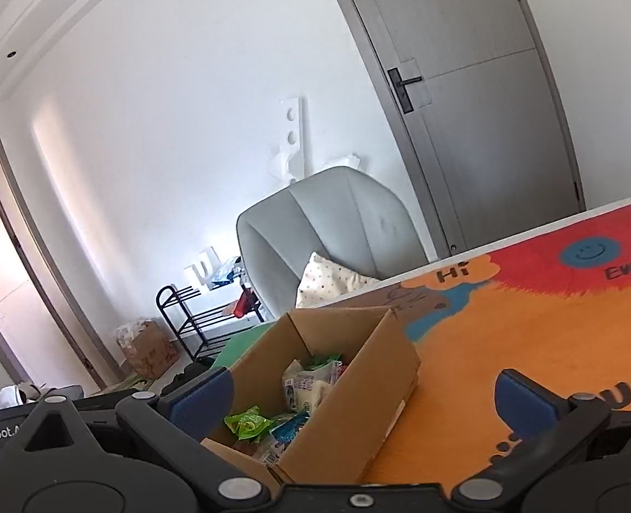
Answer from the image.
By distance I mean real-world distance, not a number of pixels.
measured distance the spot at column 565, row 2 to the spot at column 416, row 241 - 1.19 m.
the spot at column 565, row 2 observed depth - 1.16 m.
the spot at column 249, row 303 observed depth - 2.25 m.
